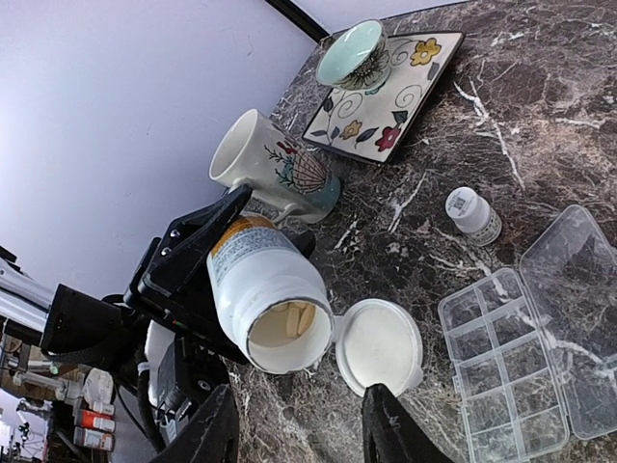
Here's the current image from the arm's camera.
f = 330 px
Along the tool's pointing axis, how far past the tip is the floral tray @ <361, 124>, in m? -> 0.369 m
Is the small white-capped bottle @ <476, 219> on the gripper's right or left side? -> right
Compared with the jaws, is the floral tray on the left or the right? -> right
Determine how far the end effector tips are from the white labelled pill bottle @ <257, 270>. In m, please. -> 0.056 m
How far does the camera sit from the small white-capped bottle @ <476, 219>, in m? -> 0.206 m
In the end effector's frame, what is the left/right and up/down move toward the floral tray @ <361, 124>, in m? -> right: 0.078 m, then up: 0.036 m
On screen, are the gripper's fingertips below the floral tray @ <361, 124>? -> yes
